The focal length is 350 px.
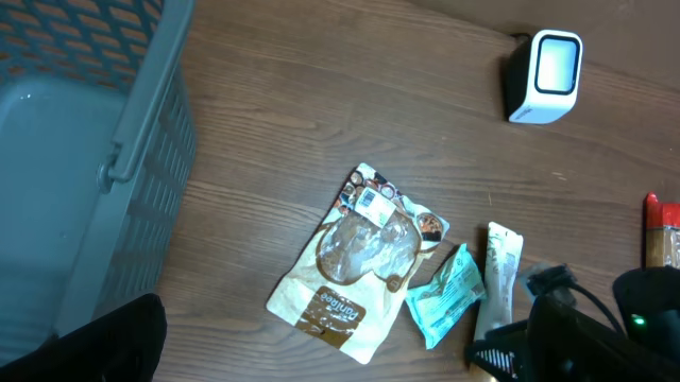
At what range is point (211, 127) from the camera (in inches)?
18.80

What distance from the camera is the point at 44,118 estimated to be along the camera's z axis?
431mm

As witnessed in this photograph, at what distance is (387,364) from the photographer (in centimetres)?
46.3

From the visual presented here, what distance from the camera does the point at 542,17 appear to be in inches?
22.18

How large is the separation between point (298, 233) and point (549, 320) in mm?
414

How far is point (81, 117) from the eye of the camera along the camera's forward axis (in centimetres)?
44.0

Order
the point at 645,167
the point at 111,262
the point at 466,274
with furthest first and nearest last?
1. the point at 645,167
2. the point at 466,274
3. the point at 111,262

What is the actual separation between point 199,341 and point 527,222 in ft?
1.659

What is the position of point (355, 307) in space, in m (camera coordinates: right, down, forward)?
(0.017, 0.149, 0.447)

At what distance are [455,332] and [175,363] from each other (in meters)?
0.371

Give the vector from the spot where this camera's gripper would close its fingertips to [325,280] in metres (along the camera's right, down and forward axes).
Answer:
(-0.021, 0.080, 0.349)

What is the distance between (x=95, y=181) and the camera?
0.427 metres

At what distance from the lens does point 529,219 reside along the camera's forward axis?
546mm

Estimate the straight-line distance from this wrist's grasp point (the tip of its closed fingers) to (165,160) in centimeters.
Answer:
28.5

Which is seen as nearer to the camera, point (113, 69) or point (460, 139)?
point (113, 69)

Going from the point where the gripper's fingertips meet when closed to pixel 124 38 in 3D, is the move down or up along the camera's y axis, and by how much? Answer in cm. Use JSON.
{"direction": "up", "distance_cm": 18.1}

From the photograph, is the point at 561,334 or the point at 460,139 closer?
the point at 561,334

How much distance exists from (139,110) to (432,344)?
429mm

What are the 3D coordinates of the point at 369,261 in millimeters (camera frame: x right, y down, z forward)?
(35, 91, 456)

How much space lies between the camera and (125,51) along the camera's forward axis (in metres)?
0.347

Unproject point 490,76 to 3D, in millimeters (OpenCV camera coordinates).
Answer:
(251, -196, 582)

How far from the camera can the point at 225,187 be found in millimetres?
466

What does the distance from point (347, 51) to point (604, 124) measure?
47.5 cm

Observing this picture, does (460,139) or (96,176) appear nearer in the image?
(96,176)

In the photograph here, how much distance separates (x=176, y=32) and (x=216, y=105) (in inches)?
11.12

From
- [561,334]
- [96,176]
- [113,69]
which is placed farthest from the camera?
[96,176]

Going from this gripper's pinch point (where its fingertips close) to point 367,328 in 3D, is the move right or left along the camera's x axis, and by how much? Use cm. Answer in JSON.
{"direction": "right", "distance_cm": 3.3}
